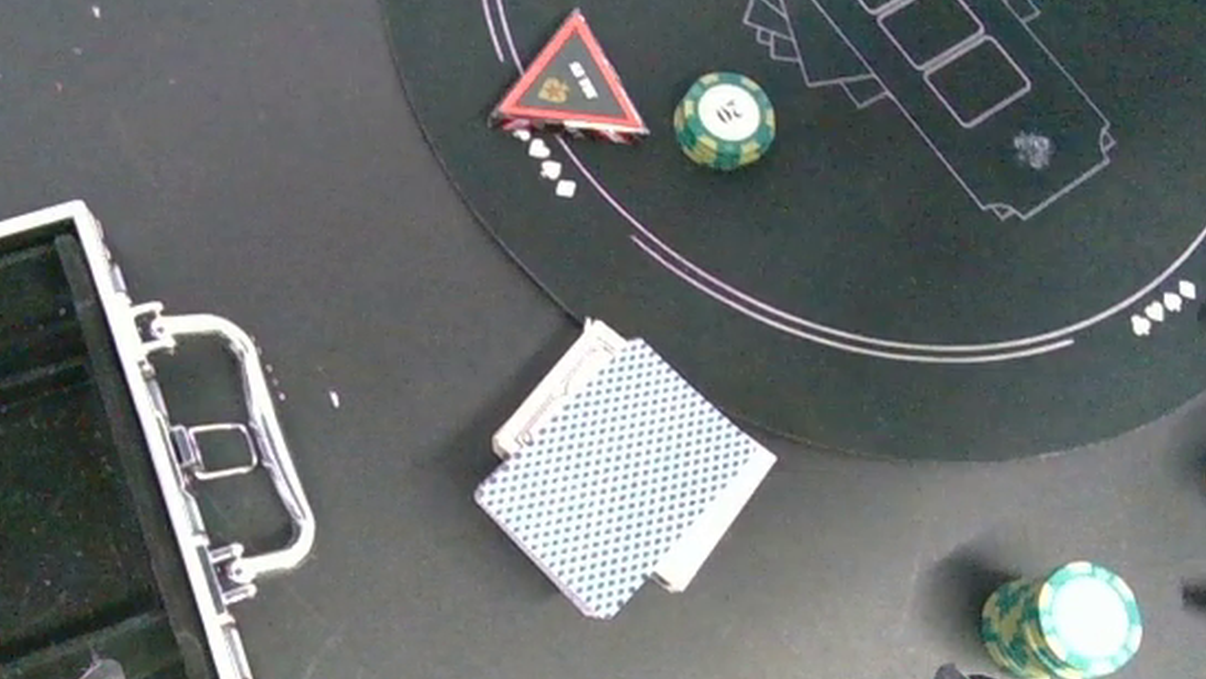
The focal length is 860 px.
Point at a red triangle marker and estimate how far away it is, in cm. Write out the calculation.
Pixel: (572, 93)
Edges: (511, 129), (614, 70)
Apparent size = sqrt((614 - 511)^2 + (129 - 70)^2) = 119 px
Actual size: about 5.2 cm
Distance = focal length * actual size / apparent size = 860 * 5.2 / 119 = 37.6 cm
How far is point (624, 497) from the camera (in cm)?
30.7
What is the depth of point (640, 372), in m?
0.319
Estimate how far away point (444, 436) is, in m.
0.344
